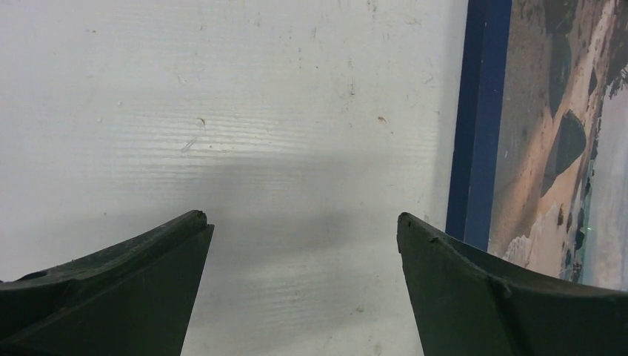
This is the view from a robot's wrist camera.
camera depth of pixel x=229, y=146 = 19.3 cm
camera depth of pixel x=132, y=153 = 17.9 cm
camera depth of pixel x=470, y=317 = 7.8 cm
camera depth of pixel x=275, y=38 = 19.9 cm
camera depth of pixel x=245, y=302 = 19.6 cm
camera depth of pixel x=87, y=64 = 17.3 cm
